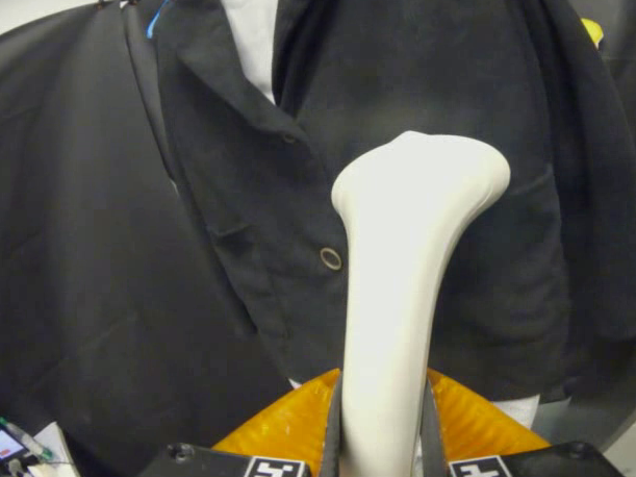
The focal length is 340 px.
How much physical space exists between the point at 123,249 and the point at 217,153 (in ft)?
2.480

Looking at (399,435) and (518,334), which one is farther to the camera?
(518,334)

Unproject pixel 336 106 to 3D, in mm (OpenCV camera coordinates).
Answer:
(10, -112, 233)

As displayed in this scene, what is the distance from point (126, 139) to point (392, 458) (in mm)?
1069

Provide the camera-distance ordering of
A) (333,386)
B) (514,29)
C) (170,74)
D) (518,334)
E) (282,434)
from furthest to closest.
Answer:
(170,74) > (518,334) > (514,29) > (333,386) > (282,434)

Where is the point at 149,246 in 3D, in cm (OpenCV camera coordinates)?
(-52.1, 2.6, 93.0)

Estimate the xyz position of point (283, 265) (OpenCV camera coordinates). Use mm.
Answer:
(-34, 29, 325)

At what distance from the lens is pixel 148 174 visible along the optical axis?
3.002 feet

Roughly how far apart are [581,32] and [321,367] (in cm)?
43.9

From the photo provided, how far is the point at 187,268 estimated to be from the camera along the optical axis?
101.2 centimetres

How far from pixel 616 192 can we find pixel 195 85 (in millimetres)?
377

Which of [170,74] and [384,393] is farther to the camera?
[170,74]

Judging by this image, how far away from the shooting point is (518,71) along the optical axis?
0.166m

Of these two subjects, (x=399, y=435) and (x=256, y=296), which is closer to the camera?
(x=399, y=435)

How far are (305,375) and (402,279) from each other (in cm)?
31.8

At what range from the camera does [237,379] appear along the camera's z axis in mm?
1118

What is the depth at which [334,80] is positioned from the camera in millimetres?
225

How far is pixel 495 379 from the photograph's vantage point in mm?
248

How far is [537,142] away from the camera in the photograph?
0.178 m

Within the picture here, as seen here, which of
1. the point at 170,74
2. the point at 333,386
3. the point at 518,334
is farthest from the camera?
the point at 170,74

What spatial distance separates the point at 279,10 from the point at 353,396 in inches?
11.50

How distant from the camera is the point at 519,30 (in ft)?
0.508

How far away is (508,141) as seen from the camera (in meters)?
0.183
